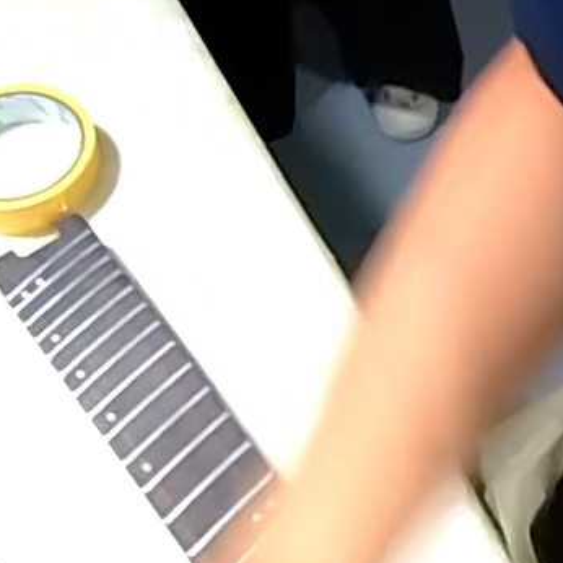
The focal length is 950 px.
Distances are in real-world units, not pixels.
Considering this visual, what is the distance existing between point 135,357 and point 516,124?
0.759 ft

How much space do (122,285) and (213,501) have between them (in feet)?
0.401

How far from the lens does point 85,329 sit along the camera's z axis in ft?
1.540

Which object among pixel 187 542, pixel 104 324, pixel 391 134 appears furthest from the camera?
pixel 391 134

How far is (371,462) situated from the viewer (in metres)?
0.295

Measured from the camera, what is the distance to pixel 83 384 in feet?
1.494

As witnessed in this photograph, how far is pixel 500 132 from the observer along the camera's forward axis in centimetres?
31.1

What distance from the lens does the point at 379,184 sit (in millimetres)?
1500

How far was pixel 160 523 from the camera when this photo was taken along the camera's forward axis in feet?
1.387

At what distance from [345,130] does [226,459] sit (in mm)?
1144

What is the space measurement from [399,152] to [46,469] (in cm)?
113.5

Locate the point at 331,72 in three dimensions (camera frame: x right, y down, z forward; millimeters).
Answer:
(81, -341, 1518)

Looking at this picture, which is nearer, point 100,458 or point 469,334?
point 469,334

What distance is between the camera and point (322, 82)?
152.3cm

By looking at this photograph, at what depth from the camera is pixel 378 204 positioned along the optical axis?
4.876 feet

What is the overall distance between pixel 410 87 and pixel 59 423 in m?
1.190

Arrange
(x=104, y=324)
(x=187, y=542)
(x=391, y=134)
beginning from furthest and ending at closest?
1. (x=391, y=134)
2. (x=104, y=324)
3. (x=187, y=542)

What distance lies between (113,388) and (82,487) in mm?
46

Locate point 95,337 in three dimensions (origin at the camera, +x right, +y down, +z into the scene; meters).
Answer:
(-0.091, 0.027, 0.467)

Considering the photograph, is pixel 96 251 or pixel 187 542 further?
pixel 96 251

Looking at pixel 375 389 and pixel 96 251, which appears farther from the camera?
pixel 96 251

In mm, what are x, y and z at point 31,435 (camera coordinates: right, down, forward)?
(-121, 73, 466)

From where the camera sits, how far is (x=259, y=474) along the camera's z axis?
431mm
